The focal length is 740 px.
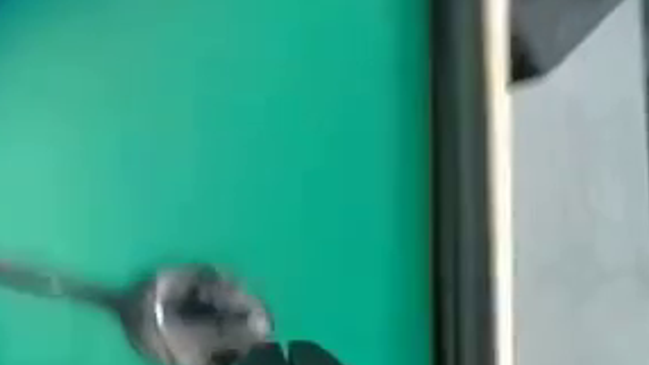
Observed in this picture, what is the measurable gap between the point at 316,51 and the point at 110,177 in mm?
105

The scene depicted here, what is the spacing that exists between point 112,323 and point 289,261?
77 millimetres

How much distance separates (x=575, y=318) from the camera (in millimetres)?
1530

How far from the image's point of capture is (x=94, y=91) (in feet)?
0.859

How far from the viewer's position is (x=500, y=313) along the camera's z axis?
0.336 m

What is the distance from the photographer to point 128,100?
0.269m

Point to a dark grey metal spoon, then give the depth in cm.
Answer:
[23,279], 24.1 cm

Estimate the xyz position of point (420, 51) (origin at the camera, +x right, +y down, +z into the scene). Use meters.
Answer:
(0.040, -0.057, 0.344)

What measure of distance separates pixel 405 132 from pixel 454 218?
0.145ft

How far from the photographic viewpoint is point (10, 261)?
0.786 ft

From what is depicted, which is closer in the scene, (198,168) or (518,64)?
(198,168)

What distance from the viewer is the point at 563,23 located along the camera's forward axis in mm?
791

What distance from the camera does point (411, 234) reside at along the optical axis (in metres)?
0.331

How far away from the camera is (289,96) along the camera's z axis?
0.306 metres

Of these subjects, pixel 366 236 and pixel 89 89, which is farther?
pixel 366 236

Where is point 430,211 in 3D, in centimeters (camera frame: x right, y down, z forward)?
(4.5, 1.4, 33.8)

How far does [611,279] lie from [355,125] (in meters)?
1.407
